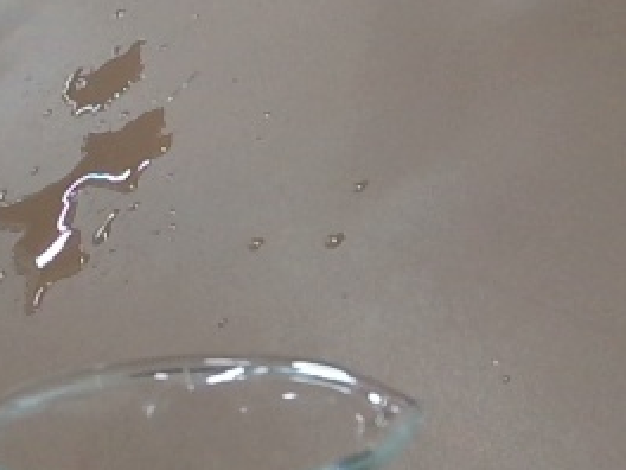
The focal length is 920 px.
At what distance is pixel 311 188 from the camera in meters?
0.45

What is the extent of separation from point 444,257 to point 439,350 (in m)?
0.04

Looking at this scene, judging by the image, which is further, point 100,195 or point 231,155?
point 100,195

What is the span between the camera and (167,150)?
0.54 m

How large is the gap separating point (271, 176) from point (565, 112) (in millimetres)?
153

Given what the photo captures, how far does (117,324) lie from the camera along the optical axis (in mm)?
457

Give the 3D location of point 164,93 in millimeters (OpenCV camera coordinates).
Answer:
(-95, -91, 587)

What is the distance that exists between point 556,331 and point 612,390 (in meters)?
0.03

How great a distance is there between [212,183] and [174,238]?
0.123ft

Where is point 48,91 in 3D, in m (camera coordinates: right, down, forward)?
(-0.197, -0.107, 0.679)

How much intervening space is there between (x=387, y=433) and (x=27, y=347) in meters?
0.34

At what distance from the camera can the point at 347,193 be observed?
434mm

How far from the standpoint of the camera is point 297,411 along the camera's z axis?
200mm

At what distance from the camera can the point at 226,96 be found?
0.55 metres

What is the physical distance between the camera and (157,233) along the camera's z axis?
490 millimetres

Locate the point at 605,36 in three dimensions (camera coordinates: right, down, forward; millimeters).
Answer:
(132, -89, 414)

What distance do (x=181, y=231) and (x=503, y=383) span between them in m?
0.21

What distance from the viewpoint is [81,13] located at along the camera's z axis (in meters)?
0.74

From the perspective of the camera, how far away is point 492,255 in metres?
0.37
